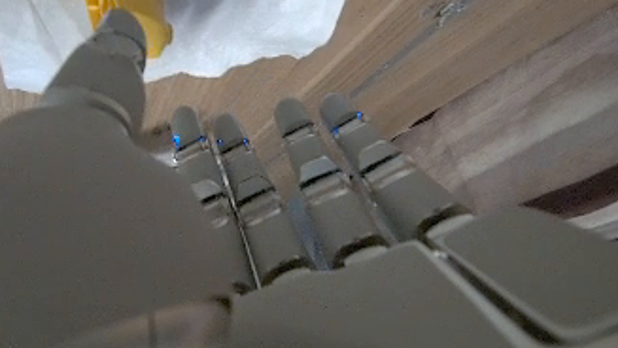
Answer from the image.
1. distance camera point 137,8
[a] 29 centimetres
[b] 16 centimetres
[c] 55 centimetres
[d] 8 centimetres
[b]
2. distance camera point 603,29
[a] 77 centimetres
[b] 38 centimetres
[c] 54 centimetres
[c]
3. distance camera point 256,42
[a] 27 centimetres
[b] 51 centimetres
[a]
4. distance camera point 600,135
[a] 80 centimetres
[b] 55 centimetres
[b]
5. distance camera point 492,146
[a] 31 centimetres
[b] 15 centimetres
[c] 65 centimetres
[c]
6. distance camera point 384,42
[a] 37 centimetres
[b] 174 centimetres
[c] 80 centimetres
[a]
